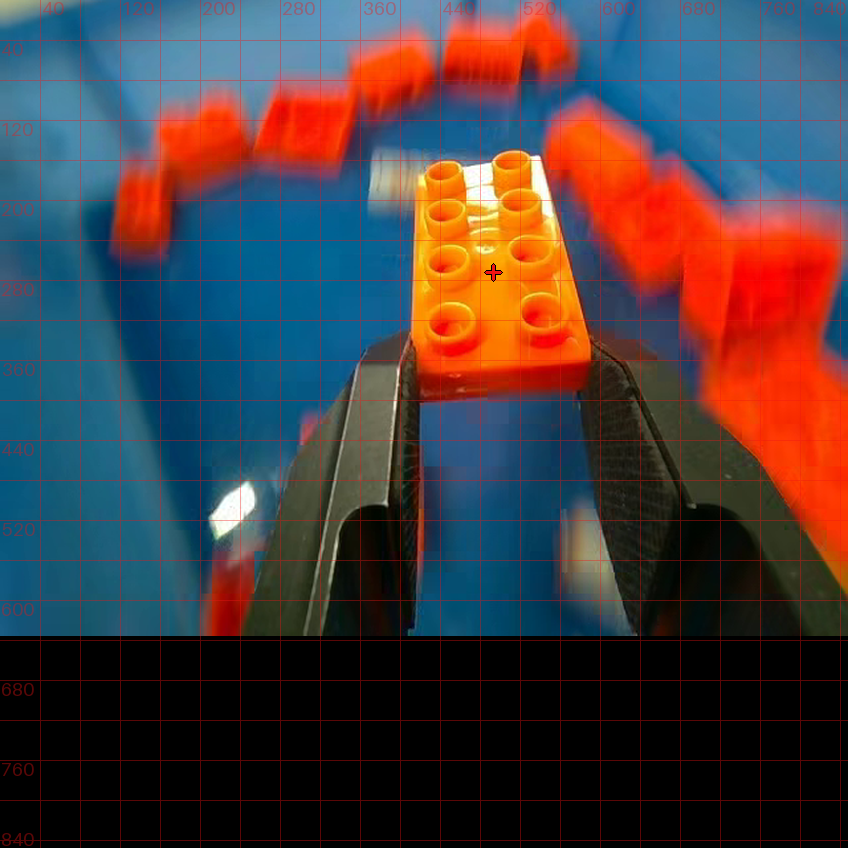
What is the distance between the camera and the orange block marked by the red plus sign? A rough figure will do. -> Close to 10 centimetres.
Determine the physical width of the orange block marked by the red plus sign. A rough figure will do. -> Around 3 centimetres across.
